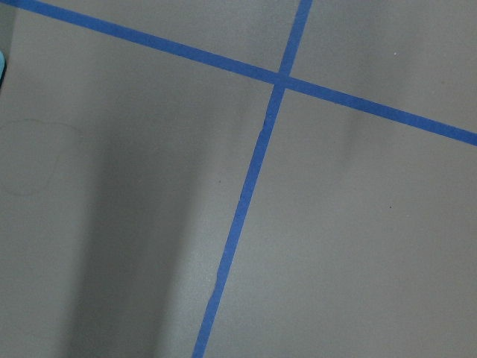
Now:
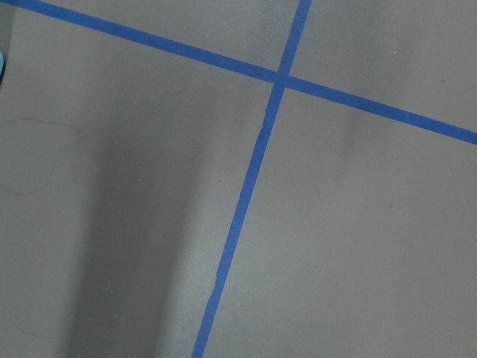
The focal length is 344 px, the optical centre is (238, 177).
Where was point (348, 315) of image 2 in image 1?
[348, 316]
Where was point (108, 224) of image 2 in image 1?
[108, 224]
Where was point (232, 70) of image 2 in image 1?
[232, 71]
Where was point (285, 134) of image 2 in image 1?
[286, 135]
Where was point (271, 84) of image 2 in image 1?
[271, 85]
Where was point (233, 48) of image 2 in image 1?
[234, 49]
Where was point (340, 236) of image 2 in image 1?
[341, 236]
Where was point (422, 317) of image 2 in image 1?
[422, 317]
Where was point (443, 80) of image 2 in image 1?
[443, 82]
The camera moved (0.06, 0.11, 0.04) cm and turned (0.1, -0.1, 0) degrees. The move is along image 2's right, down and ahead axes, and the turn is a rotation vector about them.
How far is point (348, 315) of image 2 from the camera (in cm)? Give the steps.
In image 1: (348, 316)
Lens distortion: small
With the camera's turn undone = (348, 316) rotated by (-0.1, 0.1, 0) degrees = (349, 317)
Parallax in y = 317 - 315 = 2 px, too small to triangulate
Depth by eye ≈ 31.4 cm
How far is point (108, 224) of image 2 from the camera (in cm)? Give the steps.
In image 1: (108, 224)
Lens distortion: small
With the camera's turn undone = (108, 224) rotated by (-0.1, 0.1, 0) degrees = (109, 225)
Parallax in x = 109 - 108 = 1 px, too small to triangulate
Depth by eye ≈ 30.8 cm
